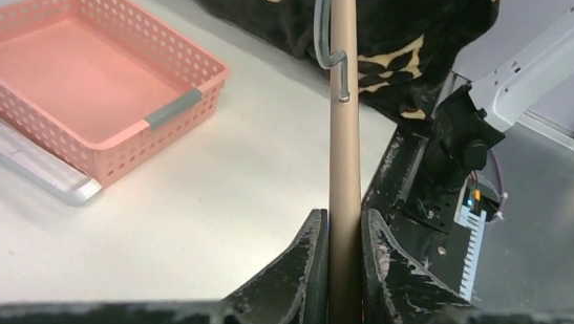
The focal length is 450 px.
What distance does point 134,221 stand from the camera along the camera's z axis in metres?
0.520

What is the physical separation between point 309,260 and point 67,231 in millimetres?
462

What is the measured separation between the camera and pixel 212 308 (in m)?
0.038

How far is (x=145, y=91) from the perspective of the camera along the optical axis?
65.1 centimetres

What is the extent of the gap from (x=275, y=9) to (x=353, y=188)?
2.015 ft

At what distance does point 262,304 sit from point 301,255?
0.027m

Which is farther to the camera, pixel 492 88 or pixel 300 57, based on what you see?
pixel 300 57

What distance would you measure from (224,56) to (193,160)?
22.7 cm

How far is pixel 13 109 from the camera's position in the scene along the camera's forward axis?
1.741 feet

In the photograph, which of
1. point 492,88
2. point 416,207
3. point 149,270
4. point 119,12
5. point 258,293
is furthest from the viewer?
point 119,12

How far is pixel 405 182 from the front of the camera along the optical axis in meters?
0.651

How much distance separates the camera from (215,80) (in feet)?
1.904

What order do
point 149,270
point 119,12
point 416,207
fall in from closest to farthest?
point 149,270 < point 416,207 < point 119,12

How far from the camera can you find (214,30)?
2.557ft

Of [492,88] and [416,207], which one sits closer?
[492,88]

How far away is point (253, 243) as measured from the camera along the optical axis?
53.3cm

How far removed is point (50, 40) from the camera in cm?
67.6

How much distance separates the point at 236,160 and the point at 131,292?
0.680 ft

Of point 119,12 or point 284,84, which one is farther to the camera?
point 284,84

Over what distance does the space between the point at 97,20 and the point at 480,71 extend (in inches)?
26.34

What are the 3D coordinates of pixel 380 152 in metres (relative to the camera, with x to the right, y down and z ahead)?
(0.144, -0.015, 0.682)

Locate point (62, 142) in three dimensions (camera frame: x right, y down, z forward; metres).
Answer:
(-0.230, -0.021, 0.504)

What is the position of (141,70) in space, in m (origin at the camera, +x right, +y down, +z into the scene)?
(-0.204, -0.130, 0.677)
